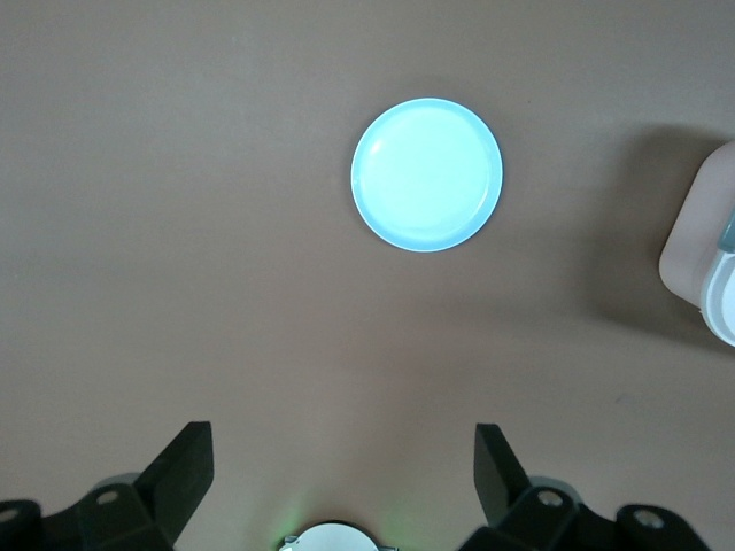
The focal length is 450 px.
Query: Which one is closer to the lens, the surface at column 120, row 463 or the surface at column 651, row 389, in this image?
Result: surface at column 651, row 389
Query: Which one is closer to the lens, the surface at column 210, row 506 or the blue plate @ column 425, row 175, in this image?
Result: blue plate @ column 425, row 175
Query: Estimate depth: the surface at column 500, row 210. Measure in centimeters.
Result: 57.1
Query: distance camera the surface at column 477, row 326
Measure in centimeters.
Result: 61.1
Query: From this vantage point, how far off is the surface at column 521, row 214 in centimeters?
Result: 57.0
